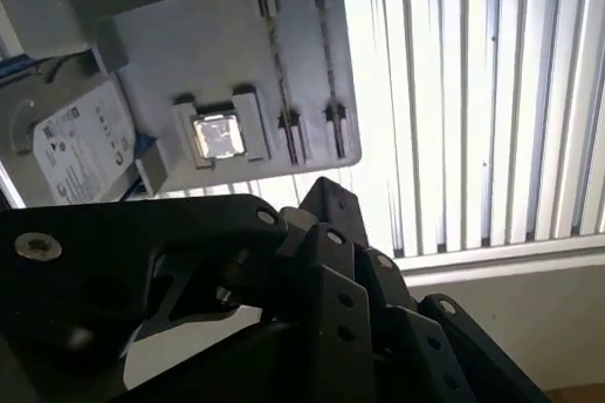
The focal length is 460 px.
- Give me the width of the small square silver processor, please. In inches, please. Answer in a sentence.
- The small square silver processor has a width of 1.4 in.
